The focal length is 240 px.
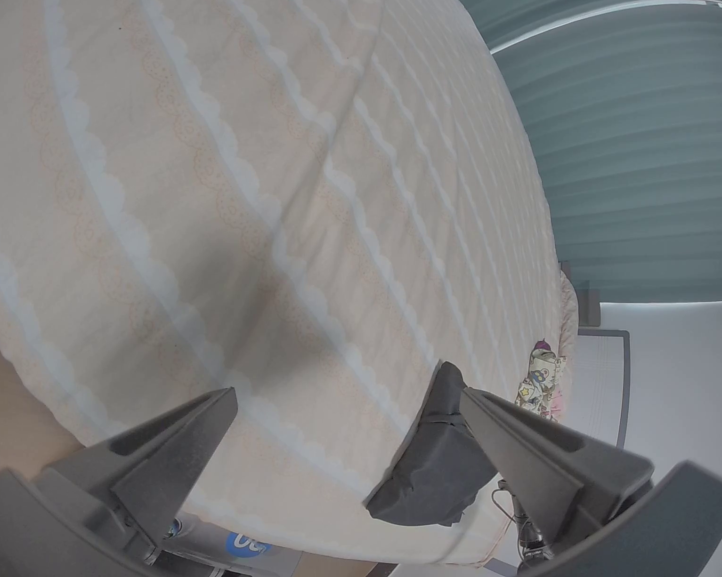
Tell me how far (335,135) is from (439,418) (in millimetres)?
304

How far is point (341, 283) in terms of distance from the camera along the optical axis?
18.7 cm

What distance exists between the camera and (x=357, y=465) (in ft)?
0.65

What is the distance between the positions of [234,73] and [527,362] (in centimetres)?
83.0

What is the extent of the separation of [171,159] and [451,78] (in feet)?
1.63

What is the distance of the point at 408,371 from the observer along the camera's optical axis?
0.24 metres

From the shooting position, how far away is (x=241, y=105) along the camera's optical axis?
5.07 inches

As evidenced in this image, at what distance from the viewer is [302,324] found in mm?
164

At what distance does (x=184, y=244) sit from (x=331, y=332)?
11.6 centimetres

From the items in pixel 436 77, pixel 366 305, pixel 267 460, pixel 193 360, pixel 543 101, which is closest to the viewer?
pixel 193 360

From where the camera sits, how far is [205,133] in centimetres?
11.6

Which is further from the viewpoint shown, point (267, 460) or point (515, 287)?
point (515, 287)

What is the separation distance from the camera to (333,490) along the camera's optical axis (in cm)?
17.9

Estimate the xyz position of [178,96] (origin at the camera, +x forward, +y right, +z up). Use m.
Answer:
(0.101, -0.112, 0.119)

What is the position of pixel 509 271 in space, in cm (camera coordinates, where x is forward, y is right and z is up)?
(47.5, 31.5, 3.4)

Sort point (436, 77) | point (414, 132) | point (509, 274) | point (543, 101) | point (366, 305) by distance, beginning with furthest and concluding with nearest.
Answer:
point (543, 101)
point (509, 274)
point (436, 77)
point (414, 132)
point (366, 305)

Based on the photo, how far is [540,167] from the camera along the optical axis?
1169mm

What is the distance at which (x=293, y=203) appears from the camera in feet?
0.52

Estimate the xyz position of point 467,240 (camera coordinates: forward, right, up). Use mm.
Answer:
(335, 154, 68)

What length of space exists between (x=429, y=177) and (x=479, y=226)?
0.486ft

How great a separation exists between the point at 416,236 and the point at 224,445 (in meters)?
0.24

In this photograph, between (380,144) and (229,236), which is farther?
(380,144)

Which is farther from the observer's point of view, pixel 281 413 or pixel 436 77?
pixel 436 77
